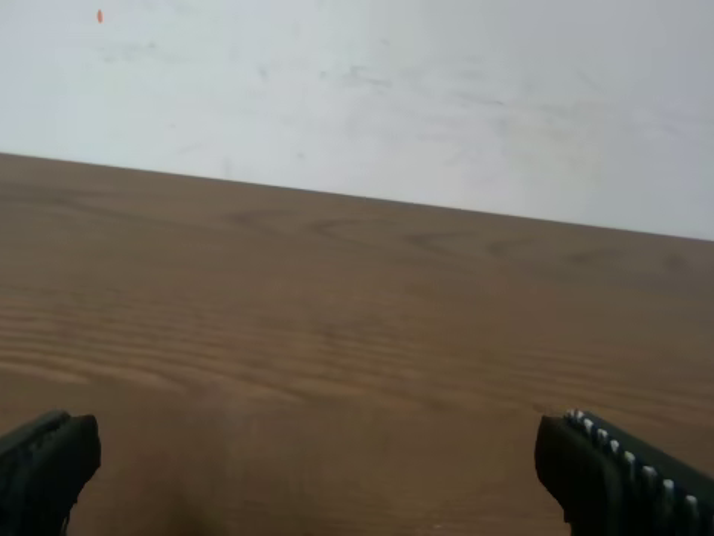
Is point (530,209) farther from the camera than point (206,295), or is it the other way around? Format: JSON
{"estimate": "point (530,209)"}
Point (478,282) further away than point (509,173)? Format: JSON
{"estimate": false}
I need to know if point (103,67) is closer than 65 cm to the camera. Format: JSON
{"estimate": true}
